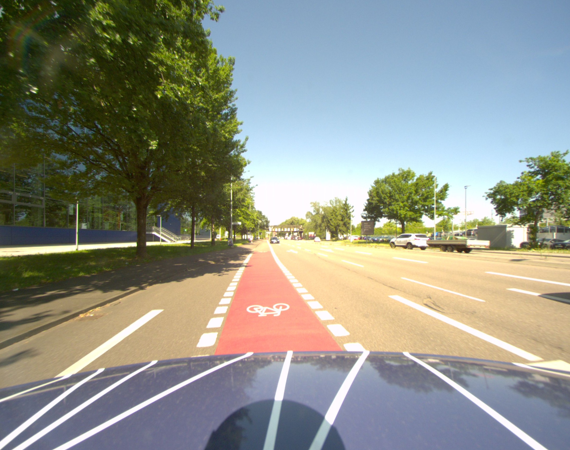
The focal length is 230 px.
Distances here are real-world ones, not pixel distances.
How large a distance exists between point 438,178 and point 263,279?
4105cm

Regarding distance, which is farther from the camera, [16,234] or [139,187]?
[16,234]

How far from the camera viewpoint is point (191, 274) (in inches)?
413

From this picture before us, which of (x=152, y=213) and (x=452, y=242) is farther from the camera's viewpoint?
(x=152, y=213)

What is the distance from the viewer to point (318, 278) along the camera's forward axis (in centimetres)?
879

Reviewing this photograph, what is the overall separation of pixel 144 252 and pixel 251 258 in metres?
7.01

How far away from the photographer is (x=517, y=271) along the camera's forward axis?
881cm

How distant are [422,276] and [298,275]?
4.90 metres

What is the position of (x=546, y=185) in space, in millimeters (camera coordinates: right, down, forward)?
(22368, -3307, 18943)

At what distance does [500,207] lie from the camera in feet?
70.7

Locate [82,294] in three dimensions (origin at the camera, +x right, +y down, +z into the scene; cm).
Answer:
(-586, 203, 659)

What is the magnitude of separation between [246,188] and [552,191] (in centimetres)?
3056

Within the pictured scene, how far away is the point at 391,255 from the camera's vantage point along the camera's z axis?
16627 mm

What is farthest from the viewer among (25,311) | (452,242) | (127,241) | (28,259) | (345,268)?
(127,241)

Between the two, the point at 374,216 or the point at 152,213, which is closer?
the point at 152,213

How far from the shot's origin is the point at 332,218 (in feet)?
248

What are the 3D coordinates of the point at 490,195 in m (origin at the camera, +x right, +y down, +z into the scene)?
(20.02, -2.81, 21.62)

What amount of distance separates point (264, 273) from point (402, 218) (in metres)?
32.9

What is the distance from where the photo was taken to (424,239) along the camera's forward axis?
878 inches

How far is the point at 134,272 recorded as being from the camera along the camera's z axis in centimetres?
1064

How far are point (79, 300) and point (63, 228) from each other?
2650cm

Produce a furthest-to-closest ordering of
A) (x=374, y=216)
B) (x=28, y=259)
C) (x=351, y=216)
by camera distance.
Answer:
(x=351, y=216) → (x=374, y=216) → (x=28, y=259)

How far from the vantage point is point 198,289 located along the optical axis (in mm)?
7374
